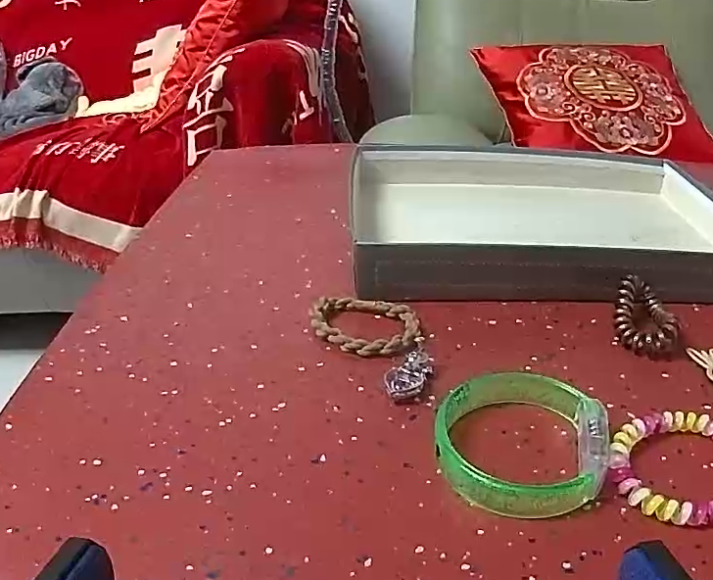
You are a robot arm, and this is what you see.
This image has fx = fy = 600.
Work out which of point <244, 424> and point <499, 32> is closer to the camera. -> point <244, 424>
Find the distance between point <486, 40> and the camera. I need it in metres. Digits only. -> 1.190
Distance of point <555, 458> from the lens? I need it in metres. Digits only. -> 0.234
What distance is point <294, 351> from the camera at? I need it in metres. Digits only. -> 0.309
